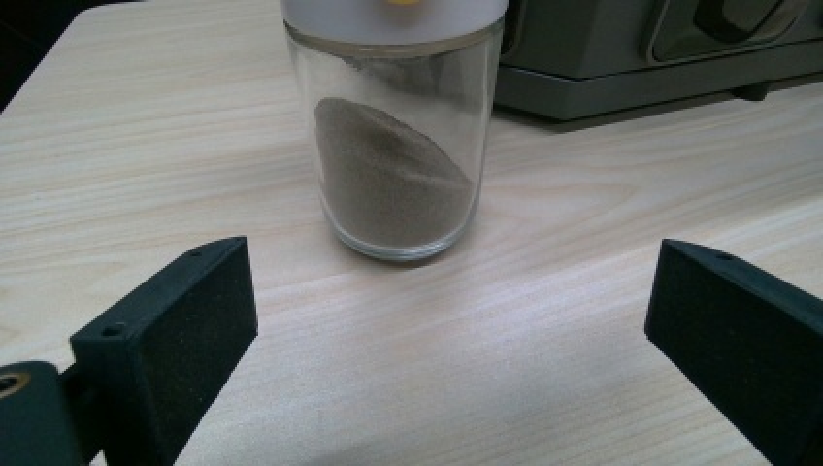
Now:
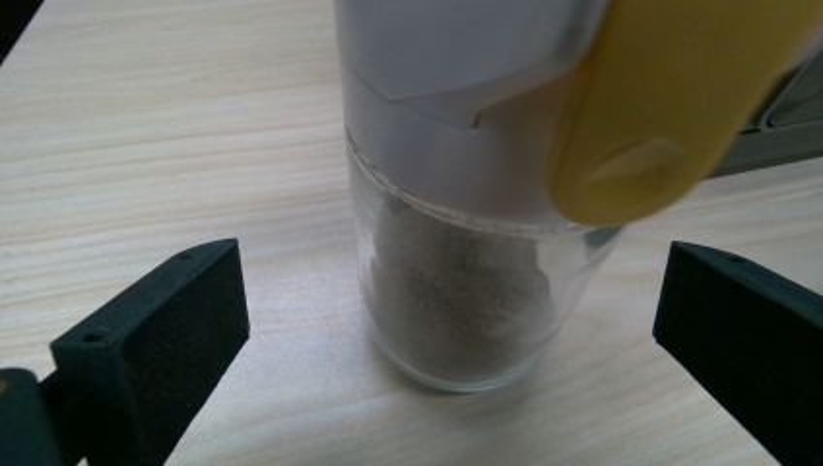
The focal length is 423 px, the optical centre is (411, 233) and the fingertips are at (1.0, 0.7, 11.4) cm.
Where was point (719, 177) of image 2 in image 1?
[636, 119]
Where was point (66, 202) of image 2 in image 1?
[86, 162]
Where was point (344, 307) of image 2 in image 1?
[312, 219]
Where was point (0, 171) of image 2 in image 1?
[32, 144]
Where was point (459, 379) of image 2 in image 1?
[404, 243]
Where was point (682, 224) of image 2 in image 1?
[601, 152]
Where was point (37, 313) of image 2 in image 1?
[63, 234]
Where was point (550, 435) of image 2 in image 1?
[476, 294]
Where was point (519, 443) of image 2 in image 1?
[450, 300]
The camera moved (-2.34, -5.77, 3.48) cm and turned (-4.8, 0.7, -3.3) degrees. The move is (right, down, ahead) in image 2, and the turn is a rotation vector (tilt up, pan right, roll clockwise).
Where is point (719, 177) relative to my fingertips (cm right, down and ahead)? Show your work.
Match in image 1: (636, 119)
Lens distortion: small
Without the rotation = (636, 119) rotated by (4.8, -0.7, 3.3) degrees = (642, 94)
Parallax in y = 94 - 177 = -83 px
Pixels from centre = 94 - 233 = -139 px
Depth = (focal length × move down - pixels from centre × move ahead) / parallax = (423 × (-5.77) - (-139) × 3.48) / (-83) = (-2440.71 - (-483.72)) / (-83) = -1956.99 / (-83) = 23.6 cm
Right of the camera ≈ 17.4 cm
Down from the camera ≈ -3.2 cm
From the fingertips = (right, down, depth) - fingertips = (17.4, -3.2, 23.6) - (1.0, 0.7, 11.4) = (16.4, -3.9, 12.2) cm
Between the fingers? no
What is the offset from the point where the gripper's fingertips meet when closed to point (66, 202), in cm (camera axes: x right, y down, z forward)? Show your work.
Match in image 1: (86, 162)
Lens distortion: small
Without the rotation = (86, 162) rotated by (4.8, -0.7, 3.3) degrees = (77, 105)
Parallax in y = 105 - 202 = -97 px
Pixels from centre = 105 - 233 = -128 px
Depth = (focal length × move down - pixels from centre × move ahead) / parallax = (423 × (-5.77) - (-128) × 3.48) / (-97) = (-2440.71 - (-445.44)) / (-97) = -1995.27 / (-97) = 20.6 cm
Right of the camera ≈ -17.0 cm
Down from the camera ≈ -1.5 cm
From the fingertips = (right, down, depth) - fingertips = (-17.0, -1.5, 20.6) - (1.0, 0.7, 11.4) = (-18.0, -2.2, 9.2) cm
Between the fingers? no
